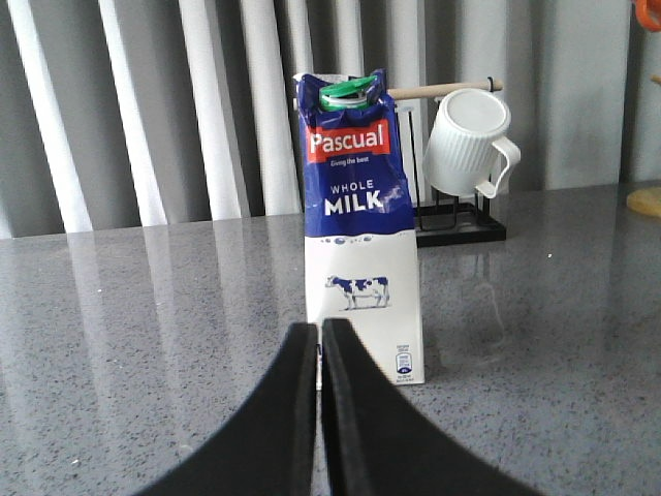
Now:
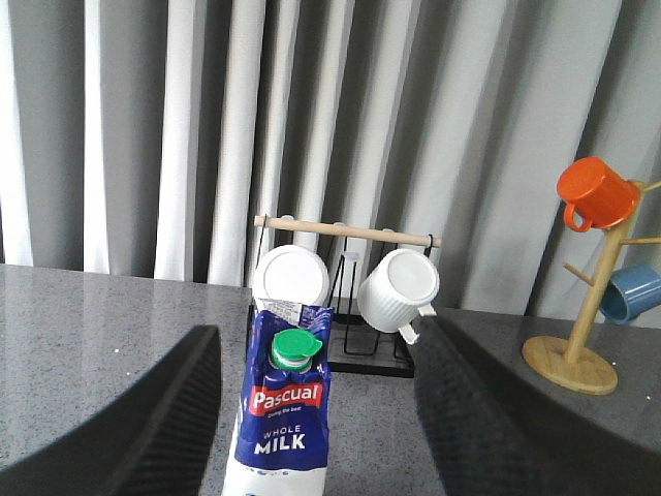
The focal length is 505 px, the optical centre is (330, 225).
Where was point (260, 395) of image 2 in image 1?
[316, 136]
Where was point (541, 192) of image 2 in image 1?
[605, 30]
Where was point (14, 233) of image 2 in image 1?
[69, 198]
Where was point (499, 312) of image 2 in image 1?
[589, 184]
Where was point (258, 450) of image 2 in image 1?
[329, 209]
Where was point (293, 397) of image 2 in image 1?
[356, 144]
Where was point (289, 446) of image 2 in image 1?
[365, 206]
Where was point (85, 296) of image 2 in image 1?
[145, 239]
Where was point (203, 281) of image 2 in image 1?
[262, 214]
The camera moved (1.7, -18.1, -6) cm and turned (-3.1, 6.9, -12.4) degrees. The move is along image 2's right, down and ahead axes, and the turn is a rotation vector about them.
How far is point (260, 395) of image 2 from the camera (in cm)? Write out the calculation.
In image 1: (316, 136)
Lens distortion: small
Corrected for the turn = (316, 136) rotated by (3.1, -6.9, 12.4) degrees = (278, 99)
Disparity in y = 99 - 395 = -296 px
Pixels from centre = 99 - 225 = -126 px
Depth = (focal length × move down - pixels from centre × move ahead) / disparity = (505 × (-18.1) - (-126) × (-6)) / (-296) = (-9140.5 - 756) / (-296) = -9896.5 / (-296) = 33.4 cm
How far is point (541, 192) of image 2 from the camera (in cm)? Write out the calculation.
In image 1: (605, 30)
Lens distortion: small
Corrected for the turn = (605, 30) rotated by (3.1, -6.9, 12.4) degrees = (571, 66)
Disparity in y = 66 - 192 = -126 px
Pixels from centre = 66 - 225 = -159 px
Depth = (focal length × move down - pixels from centre × move ahead) / disparity = (505 × (-18.1) - (-159) × (-6)) / (-126) = (-9140.5 - 954) / (-126) = -10094.5 / (-126) = 80.1 cm
